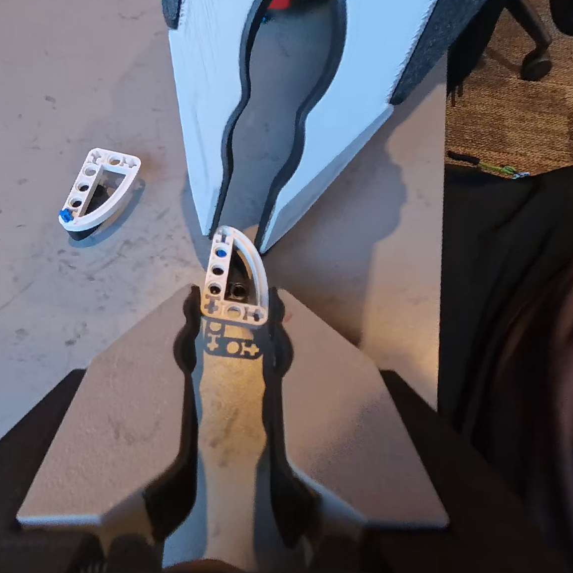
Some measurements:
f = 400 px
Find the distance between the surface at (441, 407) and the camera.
26.1 cm.
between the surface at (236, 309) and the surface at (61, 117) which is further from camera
The surface at (61, 117).
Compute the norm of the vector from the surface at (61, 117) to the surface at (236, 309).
13.7 cm.
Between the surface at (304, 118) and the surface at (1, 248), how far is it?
13.5 cm.
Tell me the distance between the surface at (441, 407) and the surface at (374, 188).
15.0 cm.
